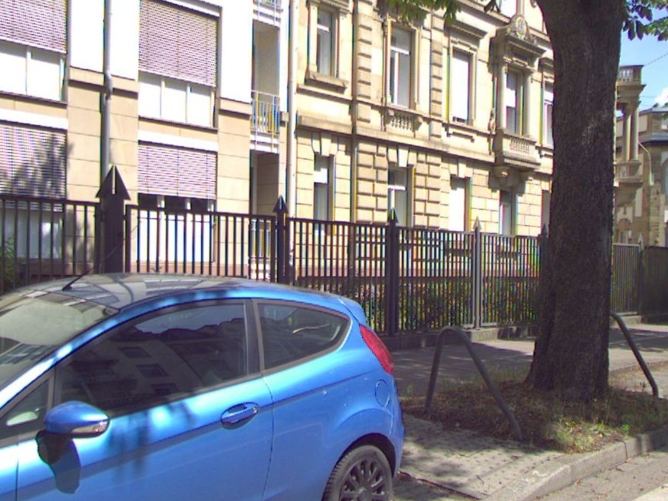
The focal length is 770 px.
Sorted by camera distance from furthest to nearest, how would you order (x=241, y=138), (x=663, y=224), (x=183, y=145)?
(x=663, y=224)
(x=241, y=138)
(x=183, y=145)

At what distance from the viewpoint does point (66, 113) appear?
1454 centimetres

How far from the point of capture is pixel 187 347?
13.8 feet

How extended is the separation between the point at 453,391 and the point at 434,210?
15.4 meters

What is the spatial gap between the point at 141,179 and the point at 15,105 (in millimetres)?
2953

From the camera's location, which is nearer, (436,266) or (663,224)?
(436,266)

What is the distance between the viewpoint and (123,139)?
50.7 ft

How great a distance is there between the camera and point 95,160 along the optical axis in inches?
589

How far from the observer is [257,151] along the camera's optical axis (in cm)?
1920

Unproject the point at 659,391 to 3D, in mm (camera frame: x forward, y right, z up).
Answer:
(8717, 3547, -1499)

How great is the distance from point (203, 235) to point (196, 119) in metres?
2.50

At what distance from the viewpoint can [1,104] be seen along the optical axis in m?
13.6

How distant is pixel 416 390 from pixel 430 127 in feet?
50.9

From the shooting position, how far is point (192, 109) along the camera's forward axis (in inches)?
671

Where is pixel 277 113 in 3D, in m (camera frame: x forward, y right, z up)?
(18.77, -1.40, 3.19)

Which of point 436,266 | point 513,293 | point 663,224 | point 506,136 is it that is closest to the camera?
point 436,266

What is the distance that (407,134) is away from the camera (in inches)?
870

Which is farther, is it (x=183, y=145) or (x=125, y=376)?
(x=183, y=145)

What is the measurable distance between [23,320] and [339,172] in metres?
17.3

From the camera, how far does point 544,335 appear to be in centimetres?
804

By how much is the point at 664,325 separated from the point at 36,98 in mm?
14941

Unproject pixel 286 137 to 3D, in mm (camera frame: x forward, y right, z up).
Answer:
(18972, -1200, 2658)

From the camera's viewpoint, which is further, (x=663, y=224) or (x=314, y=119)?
(x=663, y=224)
